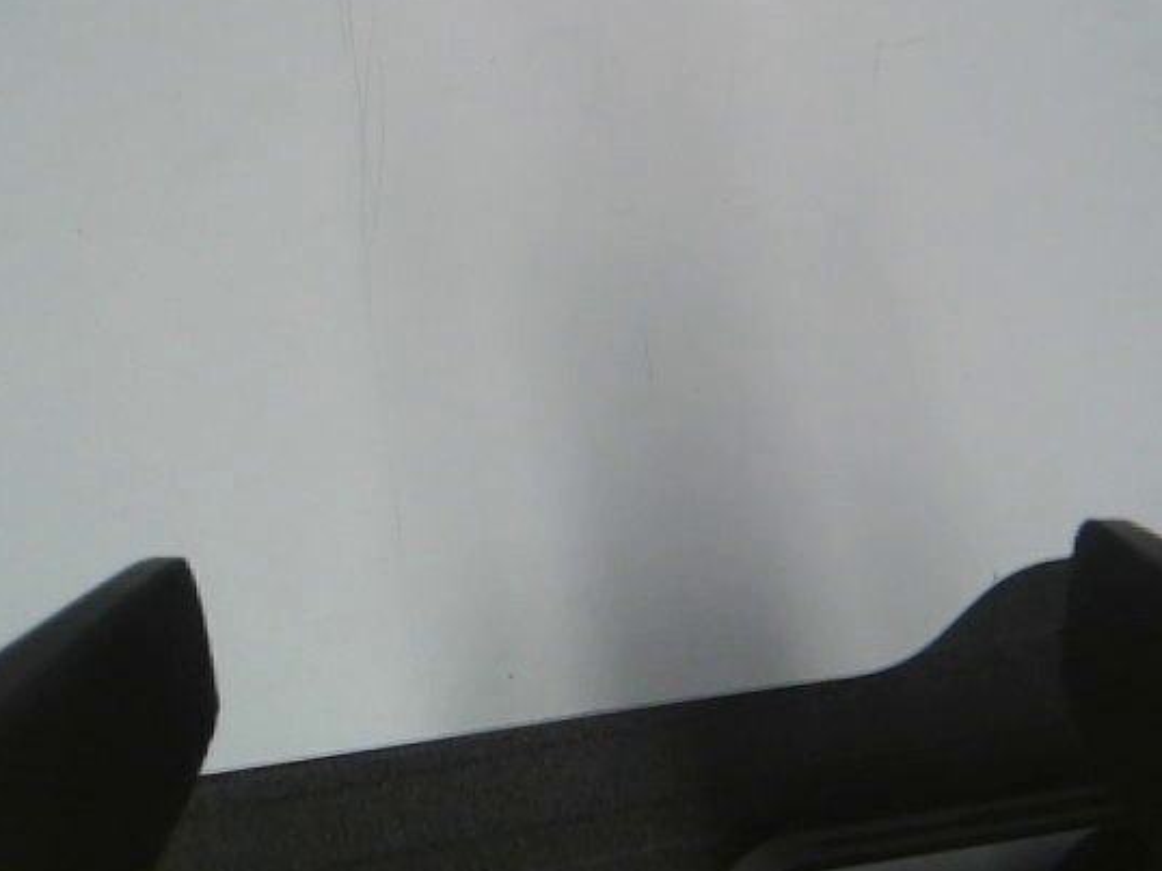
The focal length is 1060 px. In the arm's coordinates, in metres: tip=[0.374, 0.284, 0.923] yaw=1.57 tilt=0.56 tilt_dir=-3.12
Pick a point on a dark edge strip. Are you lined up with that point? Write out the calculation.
Dark edge strip: pixel (607, 794)
Where the gripper would land: (638, 594)
Error right in the picture: about -0.008 m
Error up in the picture: about -0.056 m
Picture right, in the arm's axes = (cos(yaw), sin(yaw)) = (cos(1.57), sin(1.57)) = (0.001, 1.000)
Picture up, in the arm's axes = (-sin(yaw), cos(yaw)) = (-1.000, 0.001)
Move = error right * picture right + error up * picture up = -0.008 * (0.001, 1.000) + (-0.056) * (-1.000, 0.001) = (0.056, -0.008) m
Goal = tip + move = (0.374, 0.284) + (0.056, -0.008) = (0.430, 0.276) m
Distance to move = sqrt(0.056^2 + (-0.008)^2) = 0.057 m
Lined up (within 0.02 m)? 0.057 >= 0.02, so no
